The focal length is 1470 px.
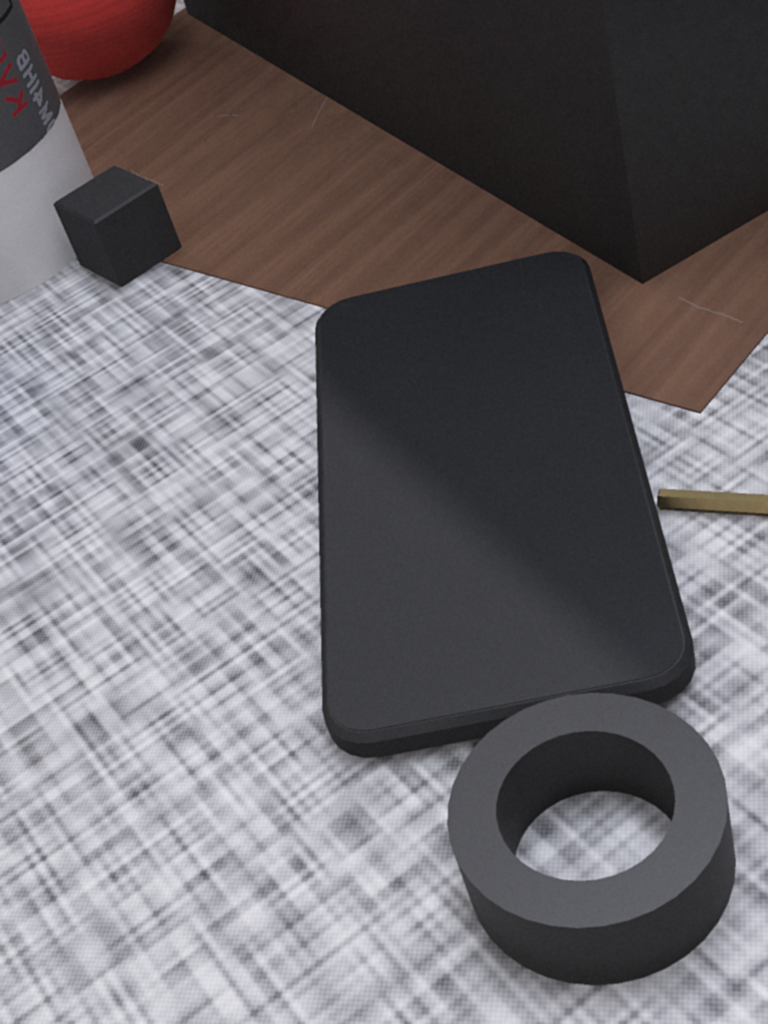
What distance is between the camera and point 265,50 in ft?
1.832

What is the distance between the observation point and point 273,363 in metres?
0.417

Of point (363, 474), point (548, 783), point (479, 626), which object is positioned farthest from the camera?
point (363, 474)

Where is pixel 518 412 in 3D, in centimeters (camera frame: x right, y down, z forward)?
(3.3, -2.4, 36.1)

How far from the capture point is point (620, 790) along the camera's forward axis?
284mm

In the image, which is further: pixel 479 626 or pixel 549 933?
pixel 479 626

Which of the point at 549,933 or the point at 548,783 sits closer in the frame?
the point at 549,933

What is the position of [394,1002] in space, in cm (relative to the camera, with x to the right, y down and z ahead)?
(0.2, 8.8, 26.4)

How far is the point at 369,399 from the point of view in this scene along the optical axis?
0.379 meters

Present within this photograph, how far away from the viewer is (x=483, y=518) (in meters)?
0.337

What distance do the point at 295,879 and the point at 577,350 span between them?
157 millimetres

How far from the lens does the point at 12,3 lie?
451 mm

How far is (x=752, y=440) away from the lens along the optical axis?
34.8 cm

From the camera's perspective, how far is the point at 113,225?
45.4 centimetres

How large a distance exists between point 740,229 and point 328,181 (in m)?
0.142

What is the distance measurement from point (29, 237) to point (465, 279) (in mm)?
151

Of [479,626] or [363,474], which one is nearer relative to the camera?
[479,626]

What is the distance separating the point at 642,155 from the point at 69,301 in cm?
19.1

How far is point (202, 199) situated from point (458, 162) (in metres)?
0.091

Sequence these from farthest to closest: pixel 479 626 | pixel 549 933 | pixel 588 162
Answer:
pixel 588 162
pixel 479 626
pixel 549 933

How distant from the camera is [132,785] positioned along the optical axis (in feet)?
1.034

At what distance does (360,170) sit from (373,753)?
9.62 inches

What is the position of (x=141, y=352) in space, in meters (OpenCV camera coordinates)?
(-0.072, -0.047, 0.437)
